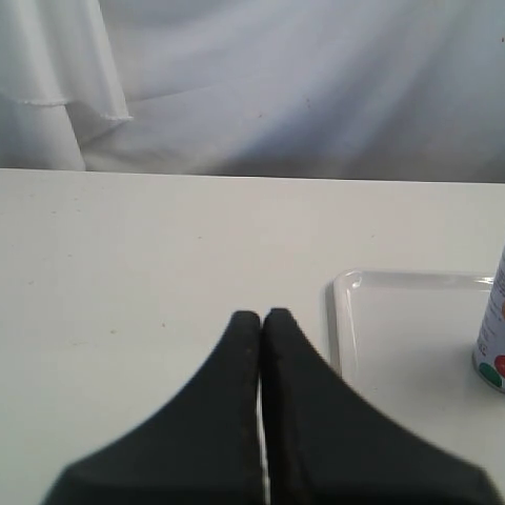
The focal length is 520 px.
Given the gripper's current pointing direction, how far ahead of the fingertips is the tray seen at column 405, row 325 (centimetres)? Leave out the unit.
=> 28.8
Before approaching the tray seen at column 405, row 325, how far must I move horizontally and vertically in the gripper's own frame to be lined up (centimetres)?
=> right 12.5, down 16.3
